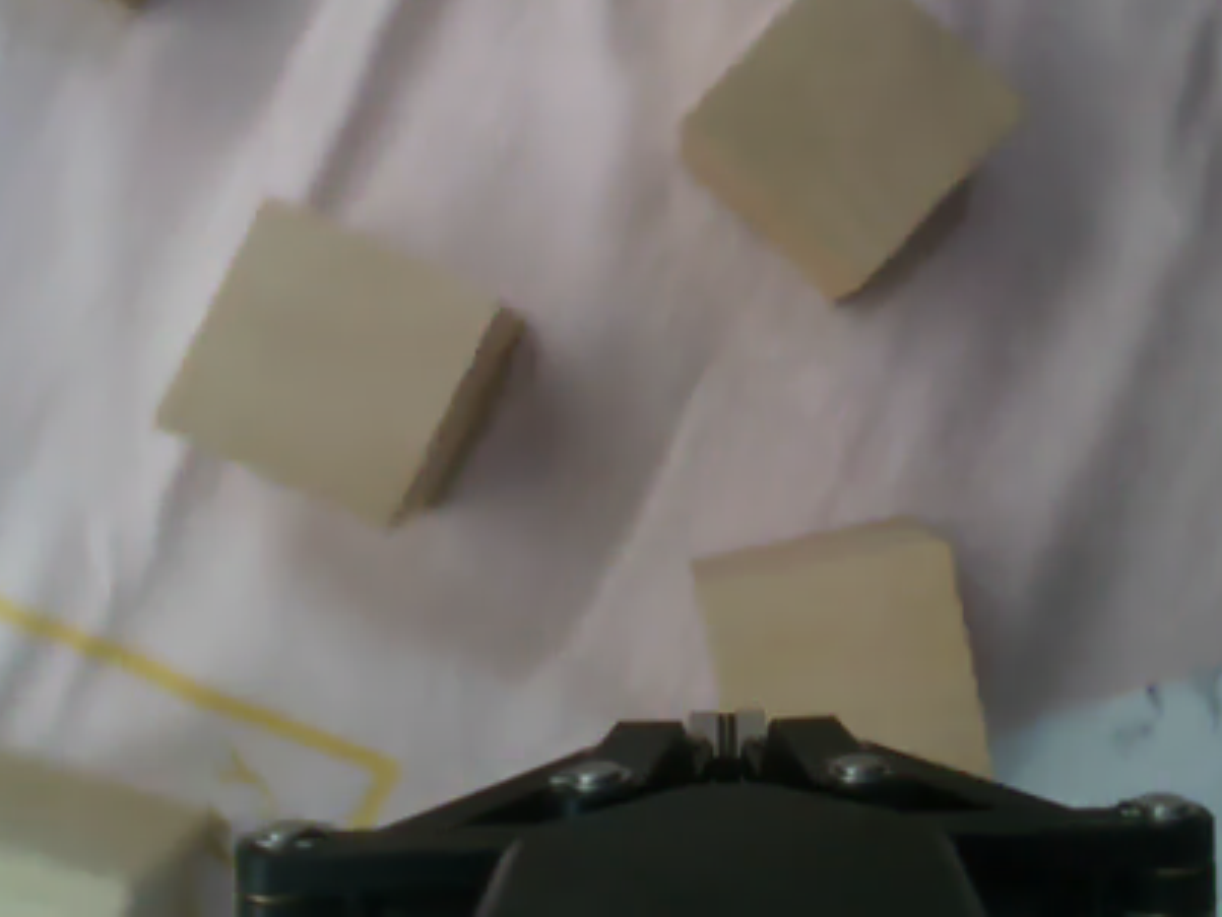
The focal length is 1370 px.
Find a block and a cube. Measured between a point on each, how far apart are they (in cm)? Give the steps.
Block: at (848, 123), depth: about 32.2 cm
Cube: at (836, 629), depth: about 32.0 cm
Difference across the image: about 11.8 cm
Depth difference = 32.2 - 32.0 = 0.2 cm
Straight-line distance = sqrt(difference across the image^2 + depth difference^2) = sqrt(11.8^2 + 0.2^2) = 11.8 cm
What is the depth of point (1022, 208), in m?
0.385
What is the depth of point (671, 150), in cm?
37.9
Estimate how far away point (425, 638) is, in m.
0.369
